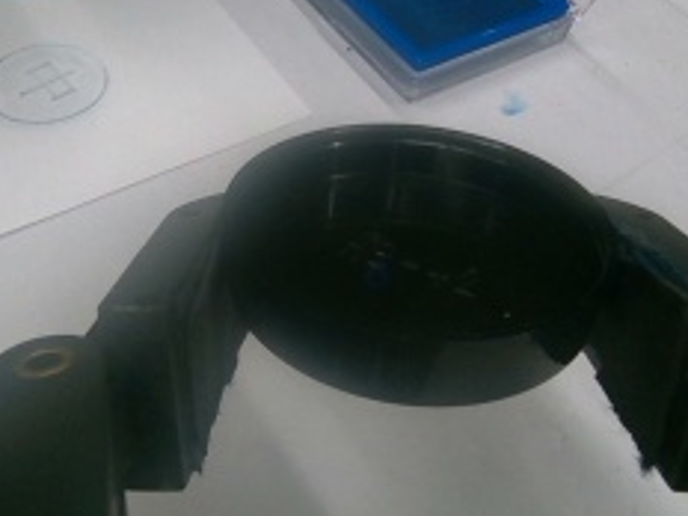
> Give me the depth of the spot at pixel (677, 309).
Approximately 6.9 centimetres.
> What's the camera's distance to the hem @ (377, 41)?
I can't see the hem here.
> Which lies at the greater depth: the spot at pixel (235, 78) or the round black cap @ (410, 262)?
The spot at pixel (235, 78), I'd say.
